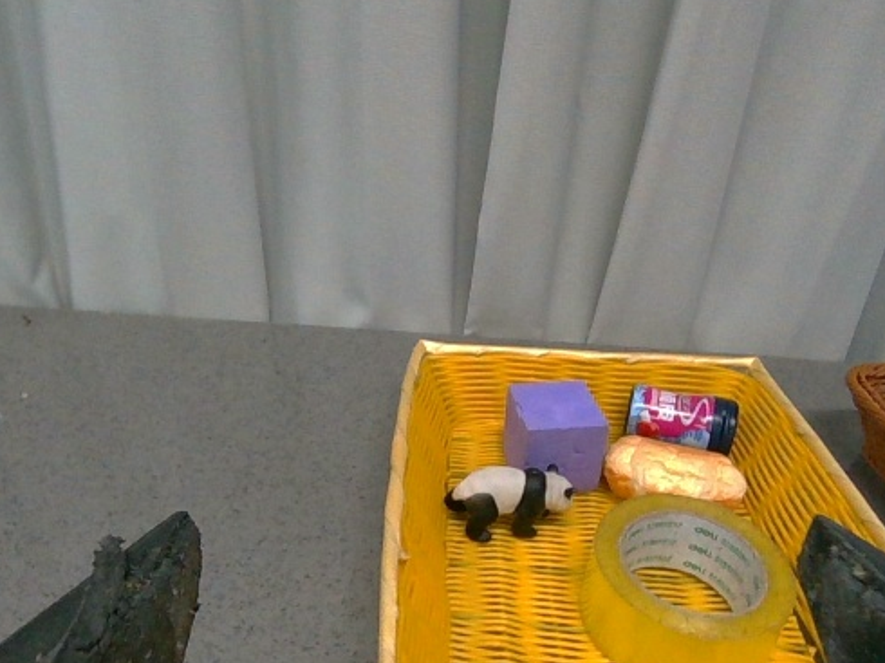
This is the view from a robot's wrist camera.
### Which side edge of the image is the tape at <683, 649> not close to, right or left?
A. left B. right
A

### Is the strip of image to the left of the golden bread roll at <642, 466> wider than the strip to its right?
A. no B. yes
B

### Rotating the image by a full turn, which half holds the golden bread roll at <642, 466>, right or left?
A. right B. left
A

### If a perception system reported the tape at <683, 649>'s side relative to the gripper in the camera view with left and right swapped by a bug, which side would it report, right or left?
A. right B. left
B

